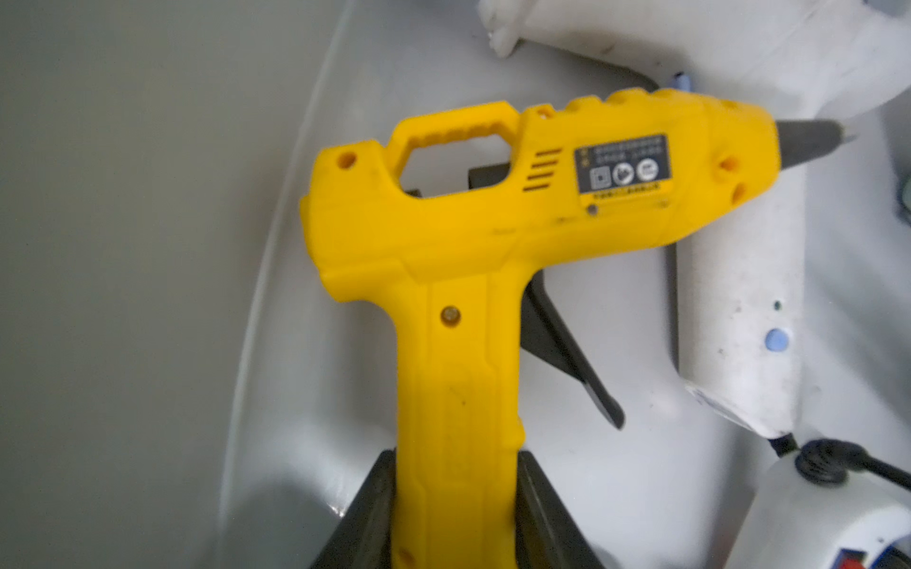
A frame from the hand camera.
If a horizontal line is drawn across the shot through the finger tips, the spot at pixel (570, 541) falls below it.
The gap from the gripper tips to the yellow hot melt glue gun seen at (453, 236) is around 6.6 centimetres.
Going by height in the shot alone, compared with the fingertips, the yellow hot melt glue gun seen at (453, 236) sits higher.
